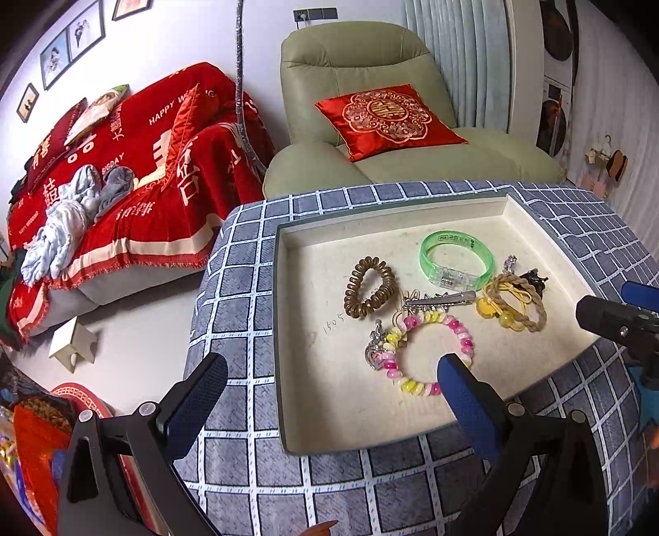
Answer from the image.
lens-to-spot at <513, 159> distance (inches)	22.9
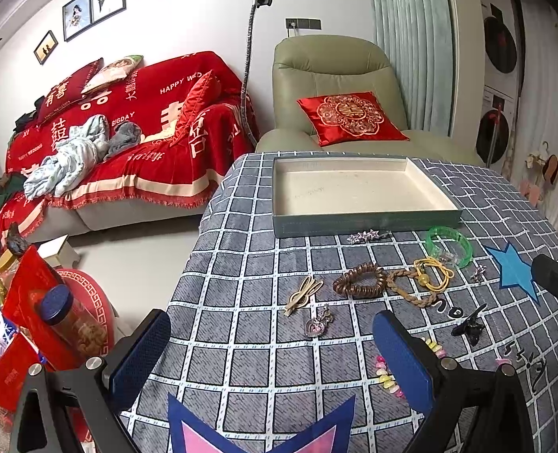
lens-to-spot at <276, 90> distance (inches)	47.5
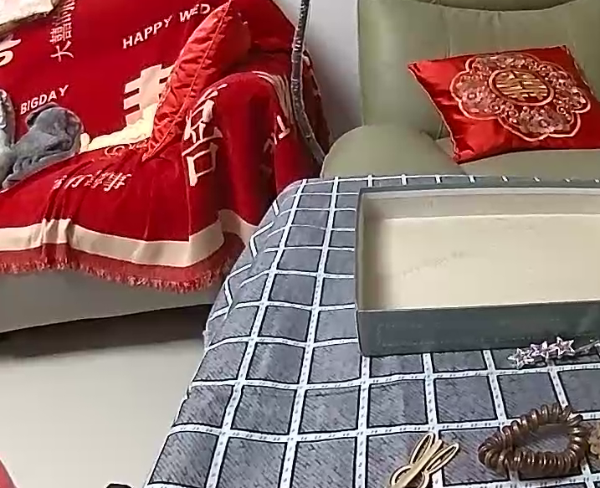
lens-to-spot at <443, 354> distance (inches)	12.2
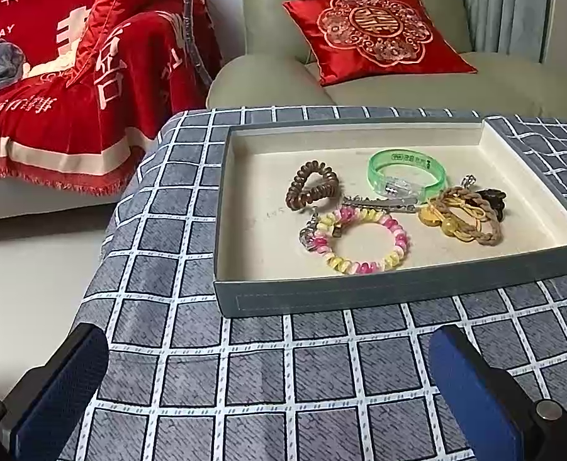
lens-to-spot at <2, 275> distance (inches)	39.4
